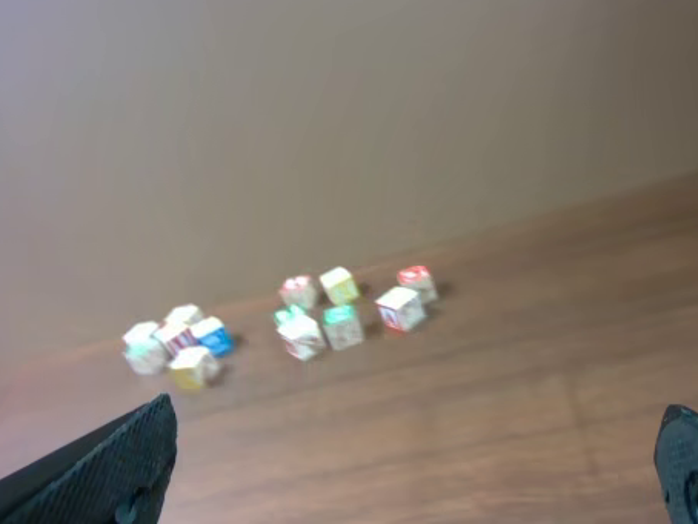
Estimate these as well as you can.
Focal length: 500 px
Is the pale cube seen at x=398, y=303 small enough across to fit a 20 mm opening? No.
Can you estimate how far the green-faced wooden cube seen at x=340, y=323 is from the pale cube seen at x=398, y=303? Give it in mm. I'd say 60 mm.
